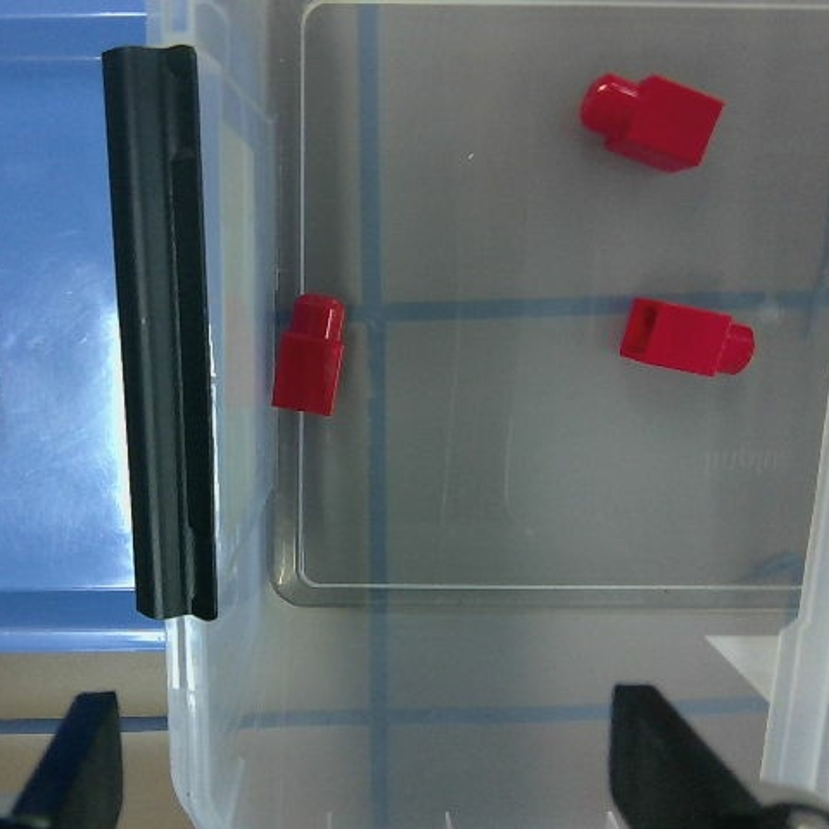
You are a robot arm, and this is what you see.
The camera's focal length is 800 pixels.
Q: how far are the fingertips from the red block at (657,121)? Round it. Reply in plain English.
The red block at (657,121) sits 32 cm from the gripper's fingertips.
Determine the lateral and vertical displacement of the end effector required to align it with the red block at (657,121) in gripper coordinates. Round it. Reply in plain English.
To line the gripper up with the red block at (657,121) in its own frame, it should move 15 cm to the right and 17 cm up.
